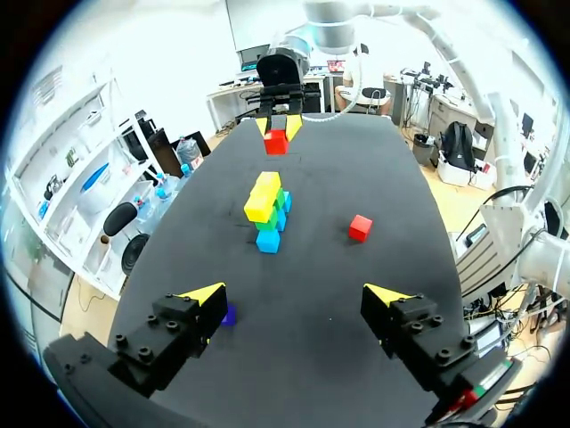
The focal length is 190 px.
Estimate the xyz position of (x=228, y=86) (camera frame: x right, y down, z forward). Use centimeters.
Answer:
(-100.1, -200.8, 223.7)

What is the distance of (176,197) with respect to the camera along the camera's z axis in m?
0.47

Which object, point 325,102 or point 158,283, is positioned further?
point 325,102

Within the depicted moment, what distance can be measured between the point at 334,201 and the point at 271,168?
204 mm

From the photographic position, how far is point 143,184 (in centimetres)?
131.9

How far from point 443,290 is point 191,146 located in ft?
7.50

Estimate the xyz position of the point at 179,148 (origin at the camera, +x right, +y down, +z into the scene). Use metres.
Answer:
(-1.298, -0.790, 1.741)

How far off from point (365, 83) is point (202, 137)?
203.4 cm

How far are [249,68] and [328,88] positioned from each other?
61.07 inches

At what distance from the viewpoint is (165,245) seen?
1.173 feet

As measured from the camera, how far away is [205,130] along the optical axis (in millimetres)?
2475

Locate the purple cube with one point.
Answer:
(229, 314)

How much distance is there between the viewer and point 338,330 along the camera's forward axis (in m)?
0.22

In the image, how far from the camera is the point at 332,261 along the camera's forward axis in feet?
0.97

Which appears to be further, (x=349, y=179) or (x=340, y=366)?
(x=349, y=179)

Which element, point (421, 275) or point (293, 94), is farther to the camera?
point (293, 94)

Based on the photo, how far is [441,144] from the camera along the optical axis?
135.7cm

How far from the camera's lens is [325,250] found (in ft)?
1.02
